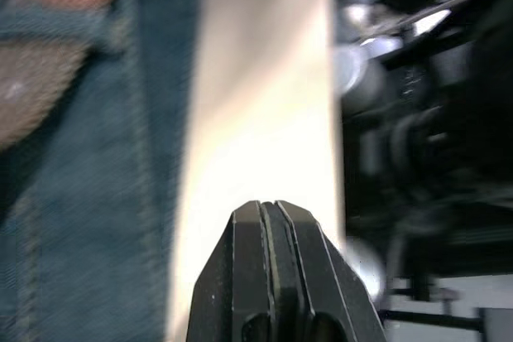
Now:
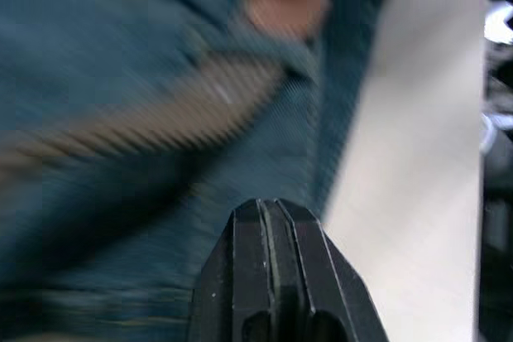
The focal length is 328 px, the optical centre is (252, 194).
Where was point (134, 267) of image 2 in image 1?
out of view
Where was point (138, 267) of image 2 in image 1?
out of view
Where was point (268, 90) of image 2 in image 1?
[73, 72]
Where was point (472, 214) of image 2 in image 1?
[324, 156]
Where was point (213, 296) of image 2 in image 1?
on the gripper
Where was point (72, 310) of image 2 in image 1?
out of view
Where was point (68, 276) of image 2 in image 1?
out of view
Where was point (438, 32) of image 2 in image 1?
out of view
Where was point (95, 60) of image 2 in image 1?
out of view
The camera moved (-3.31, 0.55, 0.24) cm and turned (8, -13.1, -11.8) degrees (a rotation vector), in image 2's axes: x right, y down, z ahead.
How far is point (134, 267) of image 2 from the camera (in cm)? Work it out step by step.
Same point in image 1: out of view, so can't triangulate
Depth by eye ≈ 9.0 cm
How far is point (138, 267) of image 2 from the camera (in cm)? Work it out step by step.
Same point in image 1: out of view, so can't triangulate
Depth by eye ≈ 9.0 cm
